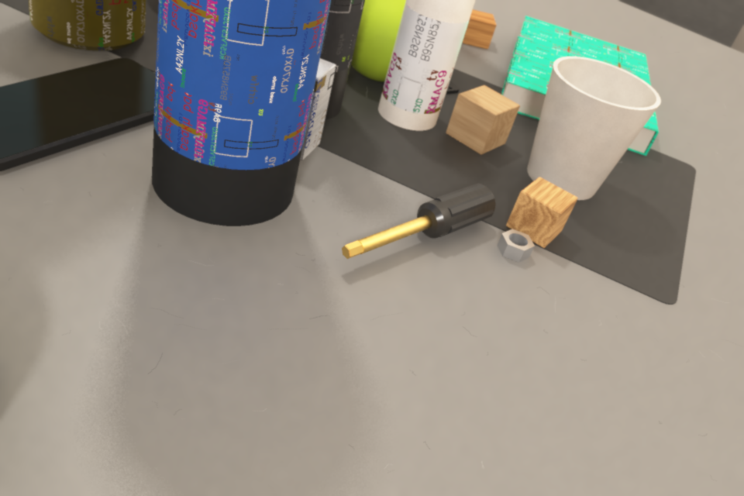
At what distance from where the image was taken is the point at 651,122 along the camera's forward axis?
61.5cm

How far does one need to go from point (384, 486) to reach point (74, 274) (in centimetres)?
18.7

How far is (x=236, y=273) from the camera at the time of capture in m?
0.381

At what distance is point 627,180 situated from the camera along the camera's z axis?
0.572m

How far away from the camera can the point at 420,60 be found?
1.708 ft

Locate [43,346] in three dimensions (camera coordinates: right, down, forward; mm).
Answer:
(-148, 44, 315)

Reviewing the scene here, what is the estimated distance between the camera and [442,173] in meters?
0.514

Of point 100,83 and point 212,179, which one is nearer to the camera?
point 212,179

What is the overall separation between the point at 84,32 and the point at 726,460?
0.505 m

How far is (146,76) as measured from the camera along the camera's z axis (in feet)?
1.675

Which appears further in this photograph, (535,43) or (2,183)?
(535,43)

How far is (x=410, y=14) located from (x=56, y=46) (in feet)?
0.882

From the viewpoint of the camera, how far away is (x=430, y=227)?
17.21 inches

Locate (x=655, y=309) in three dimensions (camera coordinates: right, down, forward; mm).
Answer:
(179, 39, 443)

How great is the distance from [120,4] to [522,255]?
13.69 inches

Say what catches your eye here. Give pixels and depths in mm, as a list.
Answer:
- cube [480,29]: 723 mm
- nut [515,246]: 445 mm

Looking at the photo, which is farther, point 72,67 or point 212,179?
point 72,67

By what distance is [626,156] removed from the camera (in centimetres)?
60.8
